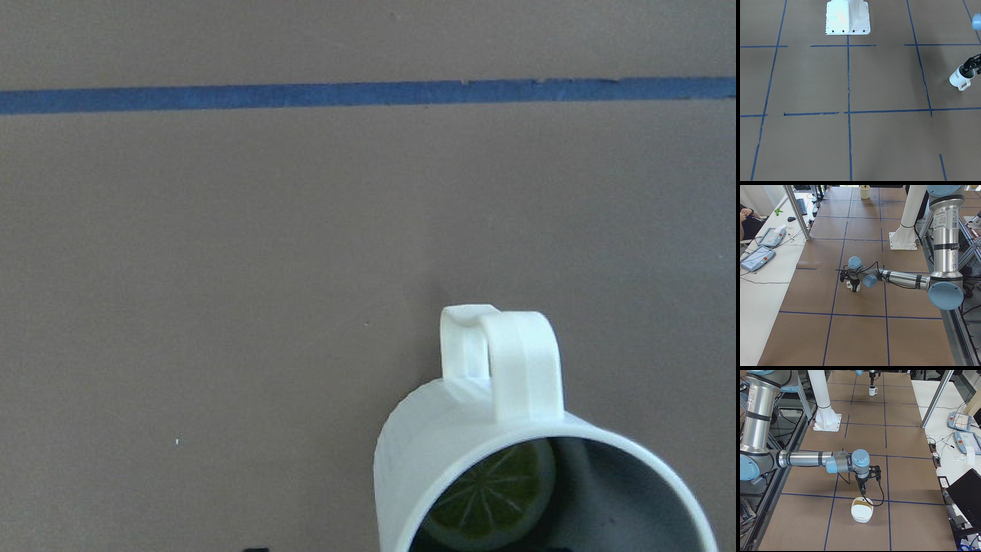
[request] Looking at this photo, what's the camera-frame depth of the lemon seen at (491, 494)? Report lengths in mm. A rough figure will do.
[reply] Approx. 213 mm
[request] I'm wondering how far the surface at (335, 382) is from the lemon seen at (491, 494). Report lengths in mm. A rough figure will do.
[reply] Approx. 76 mm
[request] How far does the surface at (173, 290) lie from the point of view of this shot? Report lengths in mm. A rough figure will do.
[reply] Approx. 221 mm
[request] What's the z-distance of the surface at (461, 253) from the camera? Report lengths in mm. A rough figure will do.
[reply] Approx. 228 mm
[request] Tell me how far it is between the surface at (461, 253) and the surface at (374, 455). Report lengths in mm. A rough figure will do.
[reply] Approx. 93 mm
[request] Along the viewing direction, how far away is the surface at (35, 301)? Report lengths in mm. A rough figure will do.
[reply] Approx. 218 mm
